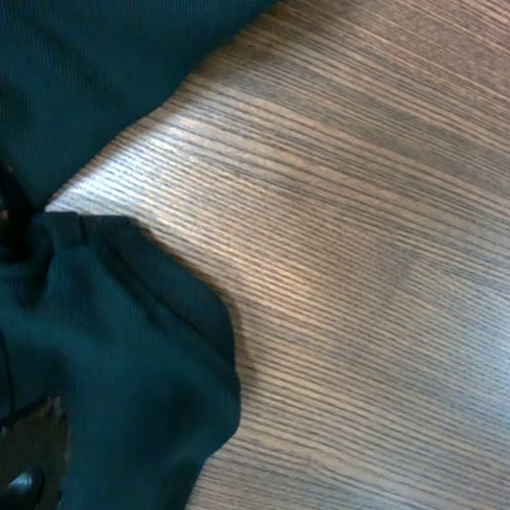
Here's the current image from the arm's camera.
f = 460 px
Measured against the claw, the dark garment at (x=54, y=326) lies left.
